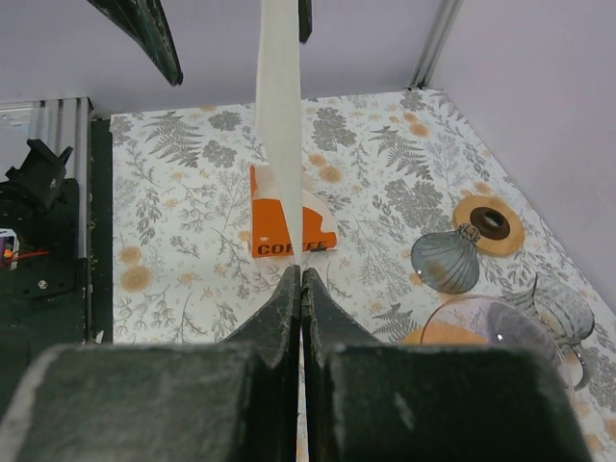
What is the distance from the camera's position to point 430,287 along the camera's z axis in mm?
559

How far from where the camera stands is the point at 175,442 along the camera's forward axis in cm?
2.9

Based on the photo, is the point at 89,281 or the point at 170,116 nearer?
the point at 89,281

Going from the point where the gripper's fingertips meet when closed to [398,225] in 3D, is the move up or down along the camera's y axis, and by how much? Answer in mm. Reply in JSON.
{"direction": "up", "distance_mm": 29}

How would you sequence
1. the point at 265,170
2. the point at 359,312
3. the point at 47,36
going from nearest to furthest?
the point at 265,170 → the point at 359,312 → the point at 47,36

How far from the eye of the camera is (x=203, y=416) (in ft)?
0.10

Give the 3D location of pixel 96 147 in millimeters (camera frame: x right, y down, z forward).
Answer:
(-361, -146, 644)

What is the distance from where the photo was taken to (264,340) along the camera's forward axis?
80mm

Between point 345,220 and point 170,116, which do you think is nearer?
point 345,220

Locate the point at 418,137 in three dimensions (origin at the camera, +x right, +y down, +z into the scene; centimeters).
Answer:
(22.5, -19.1, 75.6)

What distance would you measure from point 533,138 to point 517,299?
0.32 m

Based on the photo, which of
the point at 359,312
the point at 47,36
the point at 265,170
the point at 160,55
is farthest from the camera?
the point at 47,36

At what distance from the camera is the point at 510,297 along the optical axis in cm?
53.4

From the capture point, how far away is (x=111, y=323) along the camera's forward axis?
479 mm

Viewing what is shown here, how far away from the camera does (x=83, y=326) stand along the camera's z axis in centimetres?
46.5

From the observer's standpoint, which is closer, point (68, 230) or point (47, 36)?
point (68, 230)

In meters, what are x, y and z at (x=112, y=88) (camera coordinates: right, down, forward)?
(-0.369, -0.274, 0.711)

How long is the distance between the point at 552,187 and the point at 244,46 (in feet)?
2.02

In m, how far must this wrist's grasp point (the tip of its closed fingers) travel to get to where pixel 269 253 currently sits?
0.40

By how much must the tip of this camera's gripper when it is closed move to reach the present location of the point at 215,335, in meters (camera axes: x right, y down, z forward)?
(-0.115, 0.114, 0.332)

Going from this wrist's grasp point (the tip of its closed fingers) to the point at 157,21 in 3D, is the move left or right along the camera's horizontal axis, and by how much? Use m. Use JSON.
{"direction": "left", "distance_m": 0.065}

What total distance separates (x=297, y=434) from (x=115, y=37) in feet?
2.45

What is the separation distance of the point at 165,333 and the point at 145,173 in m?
0.28

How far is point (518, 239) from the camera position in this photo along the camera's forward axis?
61.7cm

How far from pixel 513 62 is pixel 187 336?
70.7 centimetres

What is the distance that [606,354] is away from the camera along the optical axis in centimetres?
52.9

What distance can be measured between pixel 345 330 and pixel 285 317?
0.056 feet
